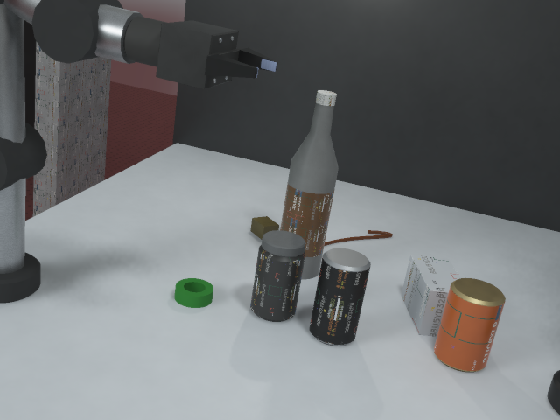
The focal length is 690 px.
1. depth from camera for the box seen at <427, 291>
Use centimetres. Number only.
99.4
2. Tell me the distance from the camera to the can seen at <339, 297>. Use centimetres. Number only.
91.8
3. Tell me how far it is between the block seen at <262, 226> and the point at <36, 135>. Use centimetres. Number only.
45.3
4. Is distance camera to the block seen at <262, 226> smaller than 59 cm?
no
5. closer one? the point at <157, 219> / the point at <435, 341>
point at <435, 341>
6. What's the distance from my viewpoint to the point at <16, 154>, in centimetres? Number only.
87.2
